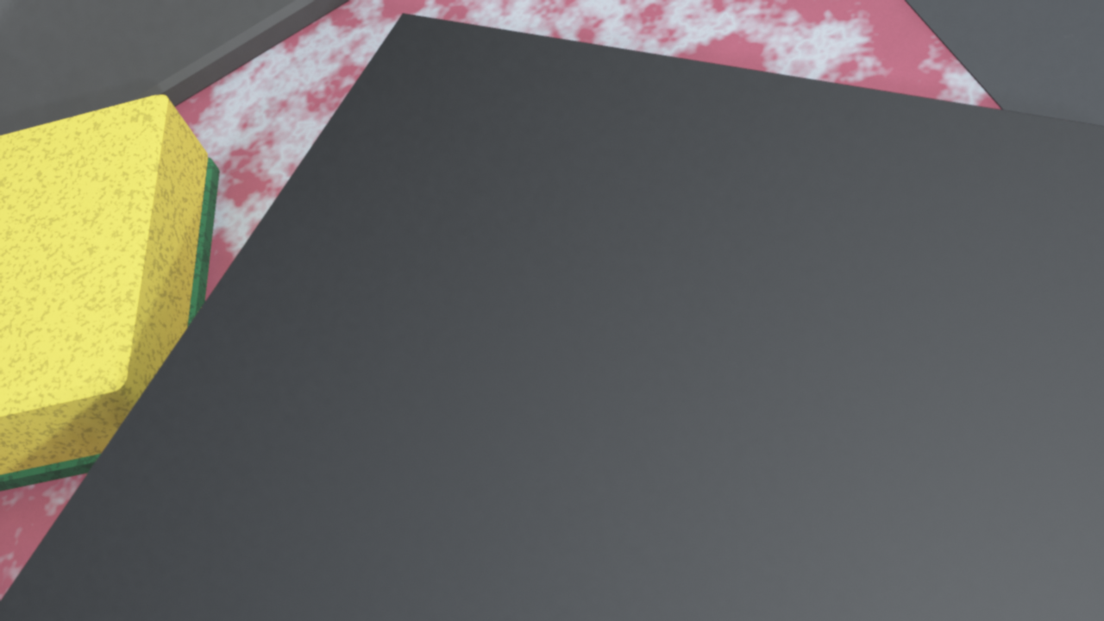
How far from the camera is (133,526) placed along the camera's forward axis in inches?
10.68

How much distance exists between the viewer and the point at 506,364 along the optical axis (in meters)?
0.27

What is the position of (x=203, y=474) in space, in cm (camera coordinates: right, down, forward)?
(-6.8, 3.2, 27.4)

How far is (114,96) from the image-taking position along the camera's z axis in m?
0.41

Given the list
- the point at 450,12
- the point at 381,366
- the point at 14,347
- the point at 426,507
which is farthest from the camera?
the point at 450,12

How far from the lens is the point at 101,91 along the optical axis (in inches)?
16.21

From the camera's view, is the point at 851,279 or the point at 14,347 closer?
the point at 851,279

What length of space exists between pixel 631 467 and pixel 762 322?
3.6 centimetres

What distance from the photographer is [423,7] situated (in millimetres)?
408

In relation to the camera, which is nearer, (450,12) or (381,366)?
(381,366)

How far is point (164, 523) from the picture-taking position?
270 millimetres

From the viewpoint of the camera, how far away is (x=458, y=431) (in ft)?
0.86

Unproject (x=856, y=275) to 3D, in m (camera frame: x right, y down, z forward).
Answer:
(0.055, -0.006, 0.257)

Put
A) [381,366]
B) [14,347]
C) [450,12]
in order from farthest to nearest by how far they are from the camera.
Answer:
[450,12] → [14,347] → [381,366]

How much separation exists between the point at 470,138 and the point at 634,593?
115mm

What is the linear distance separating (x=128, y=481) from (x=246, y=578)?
3.8 cm

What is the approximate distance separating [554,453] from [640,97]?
0.280ft

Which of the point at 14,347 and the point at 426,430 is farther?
the point at 14,347

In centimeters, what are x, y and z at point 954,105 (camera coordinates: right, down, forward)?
(7.8, -4.0, 27.3)

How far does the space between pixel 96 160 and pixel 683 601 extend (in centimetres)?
20.7

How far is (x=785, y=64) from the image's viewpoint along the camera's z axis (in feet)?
1.17

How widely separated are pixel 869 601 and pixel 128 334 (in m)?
0.18

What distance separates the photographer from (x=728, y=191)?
0.908ft
